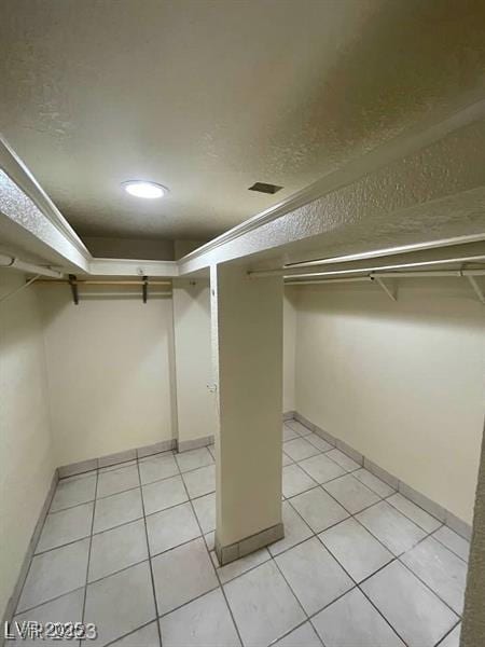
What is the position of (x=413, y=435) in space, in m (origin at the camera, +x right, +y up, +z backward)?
(1.37, -0.89, -2.13)

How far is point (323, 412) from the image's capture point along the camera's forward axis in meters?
3.09

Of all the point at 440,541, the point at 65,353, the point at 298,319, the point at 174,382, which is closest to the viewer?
the point at 440,541

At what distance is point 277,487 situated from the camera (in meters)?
1.83

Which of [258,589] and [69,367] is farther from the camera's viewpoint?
[69,367]

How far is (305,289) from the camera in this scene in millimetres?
3234

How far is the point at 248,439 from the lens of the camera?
1.69 m

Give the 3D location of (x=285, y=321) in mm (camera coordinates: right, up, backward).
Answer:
(540, 21, -3365)

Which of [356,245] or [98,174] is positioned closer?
[356,245]

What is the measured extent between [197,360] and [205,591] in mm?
1753

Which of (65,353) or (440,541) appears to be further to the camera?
(65,353)

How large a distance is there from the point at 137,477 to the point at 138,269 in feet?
6.35

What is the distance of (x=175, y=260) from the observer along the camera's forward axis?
2635 mm

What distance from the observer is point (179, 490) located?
2.34 m

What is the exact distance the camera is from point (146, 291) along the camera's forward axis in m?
2.57

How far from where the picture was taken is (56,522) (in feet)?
6.59

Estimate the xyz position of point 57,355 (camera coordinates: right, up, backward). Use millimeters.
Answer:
(-1659, -285, -2381)

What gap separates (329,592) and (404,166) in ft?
6.90

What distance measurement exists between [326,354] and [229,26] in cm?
282

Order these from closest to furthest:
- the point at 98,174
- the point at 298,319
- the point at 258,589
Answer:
1. the point at 98,174
2. the point at 258,589
3. the point at 298,319

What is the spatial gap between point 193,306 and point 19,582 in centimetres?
220

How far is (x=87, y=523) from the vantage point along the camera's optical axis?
201 centimetres

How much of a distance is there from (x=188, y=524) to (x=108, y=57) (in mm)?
2516
